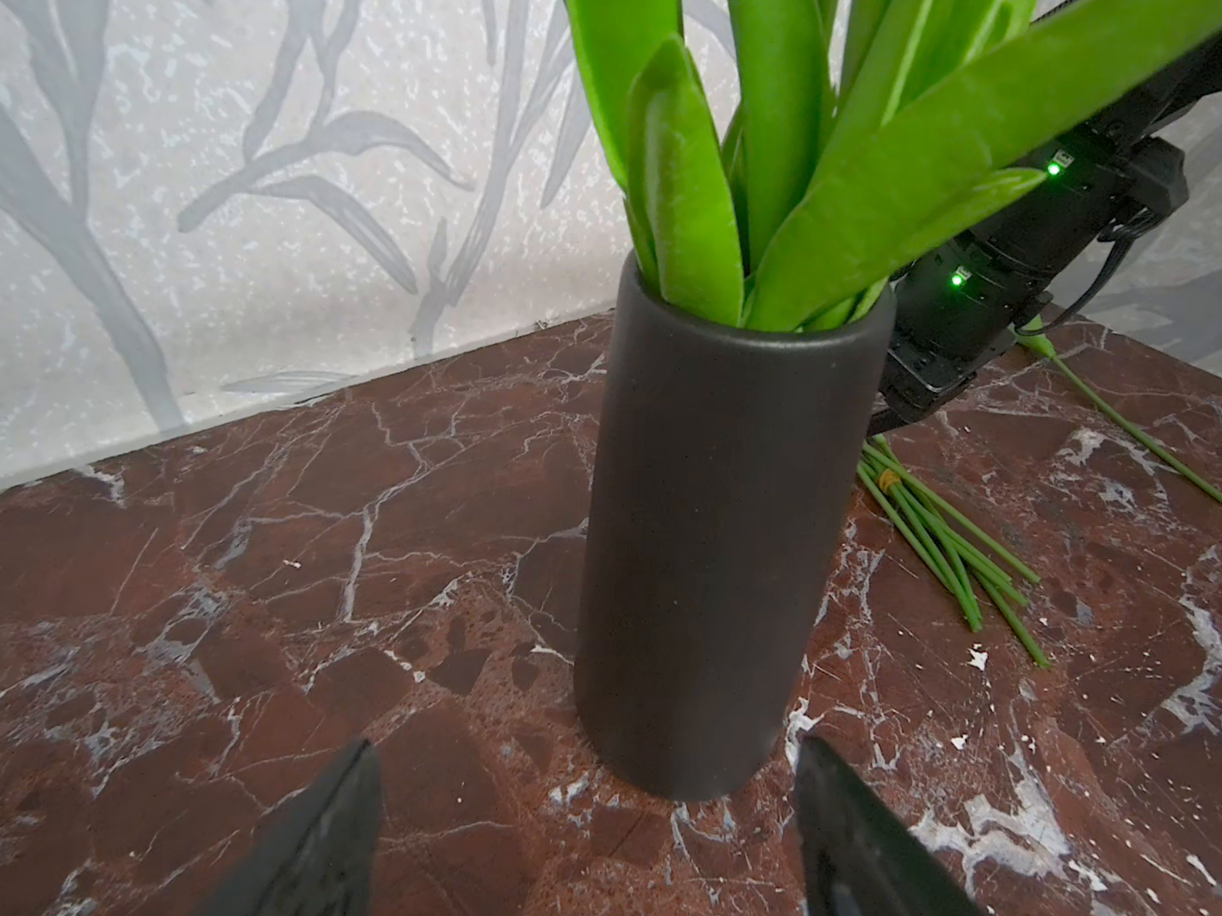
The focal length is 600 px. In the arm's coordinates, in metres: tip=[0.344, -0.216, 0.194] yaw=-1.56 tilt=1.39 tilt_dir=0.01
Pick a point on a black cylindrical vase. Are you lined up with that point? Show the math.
Black cylindrical vase: pixel (722, 548)
Where the gripper would land if it went straight down: below the picture
Error right in the picture ≈ 0.042 m
Error up in the picture ≈ 0.075 m
Picture right, in the arm's axes = (cos(yaw), sin(yaw)) = (cos(-1.56), sin(-1.56)) = (0.011, -1.000)
Picture up, in the arm's axes = (-sin(yaw), cos(yaw)) = (1.000, 0.011)
Move = error right × picture right + error up × picture up = 0.042 × (0.011, -1.000) + 0.075 × (1.000, 0.011) = (0.075, -0.041) m
Target = tip + move = (0.344, -0.216) + (0.075, -0.041) = (0.419, -0.257) m
Length of the move = √(0.075² + (-0.041)²) = 0.085 m
Lined up (within 0.02 m)? 0.085 ≥ 0.02, so no
